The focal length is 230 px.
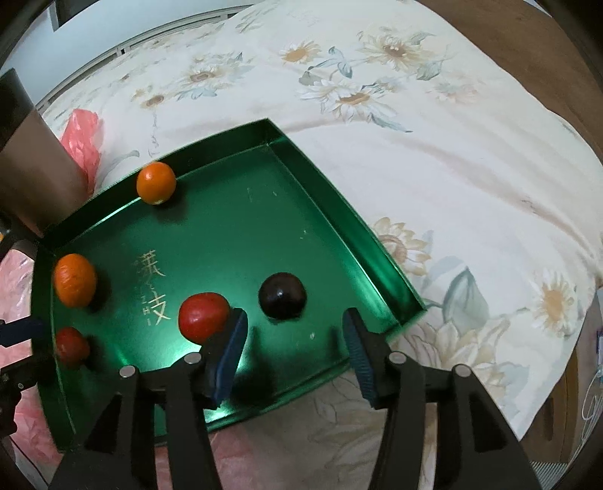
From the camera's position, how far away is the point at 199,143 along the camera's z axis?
18.9 centimetres

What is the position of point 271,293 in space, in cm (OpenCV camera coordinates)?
(-1.4, 2.3, 13.1)

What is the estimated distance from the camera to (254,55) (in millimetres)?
348

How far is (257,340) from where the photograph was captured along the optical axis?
137 millimetres

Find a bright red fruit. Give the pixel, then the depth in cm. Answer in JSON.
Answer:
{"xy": [204, 316], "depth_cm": 11.5}

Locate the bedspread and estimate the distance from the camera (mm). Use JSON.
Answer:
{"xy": [452, 151], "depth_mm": 211}

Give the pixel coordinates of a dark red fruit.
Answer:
(72, 345)

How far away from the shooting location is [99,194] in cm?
16.2

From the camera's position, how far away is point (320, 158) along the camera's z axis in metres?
0.209

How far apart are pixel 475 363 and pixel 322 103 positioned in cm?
31.8

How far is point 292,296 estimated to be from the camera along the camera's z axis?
0.130m

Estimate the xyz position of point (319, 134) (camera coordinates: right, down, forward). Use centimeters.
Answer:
(2.6, -12.7, 22.7)

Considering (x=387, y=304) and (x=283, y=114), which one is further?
(x=283, y=114)

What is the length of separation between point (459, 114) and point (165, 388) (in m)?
0.426

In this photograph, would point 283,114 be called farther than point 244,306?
Yes

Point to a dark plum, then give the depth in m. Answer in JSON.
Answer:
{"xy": [282, 296], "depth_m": 0.129}

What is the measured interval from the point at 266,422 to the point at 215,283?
100 mm

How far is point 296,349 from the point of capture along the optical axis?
13.5 cm

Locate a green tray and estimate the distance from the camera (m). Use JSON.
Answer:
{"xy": [339, 211], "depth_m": 0.162}

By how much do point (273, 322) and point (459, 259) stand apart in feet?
0.503

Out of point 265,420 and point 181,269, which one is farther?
point 181,269

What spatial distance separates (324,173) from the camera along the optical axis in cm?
20.1
